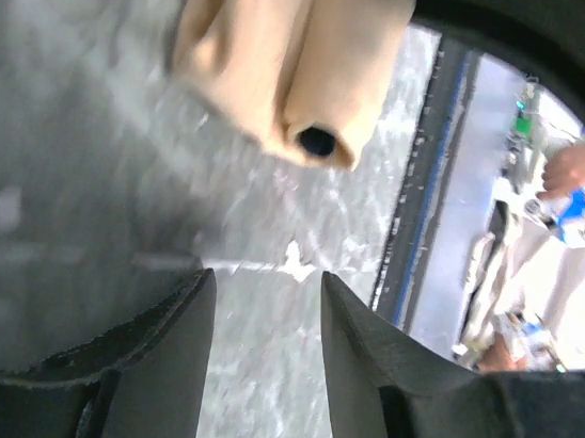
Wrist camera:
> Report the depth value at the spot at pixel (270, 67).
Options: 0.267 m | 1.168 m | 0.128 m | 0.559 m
0.128 m
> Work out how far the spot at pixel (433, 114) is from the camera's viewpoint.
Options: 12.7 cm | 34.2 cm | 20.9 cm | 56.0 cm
34.2 cm
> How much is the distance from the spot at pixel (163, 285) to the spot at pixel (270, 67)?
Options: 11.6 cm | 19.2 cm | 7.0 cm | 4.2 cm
7.0 cm
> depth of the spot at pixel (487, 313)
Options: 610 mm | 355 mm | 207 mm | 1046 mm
1046 mm
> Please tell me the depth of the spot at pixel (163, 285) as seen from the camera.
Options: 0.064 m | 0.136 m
0.136 m
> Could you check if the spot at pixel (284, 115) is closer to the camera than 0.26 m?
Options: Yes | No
Yes
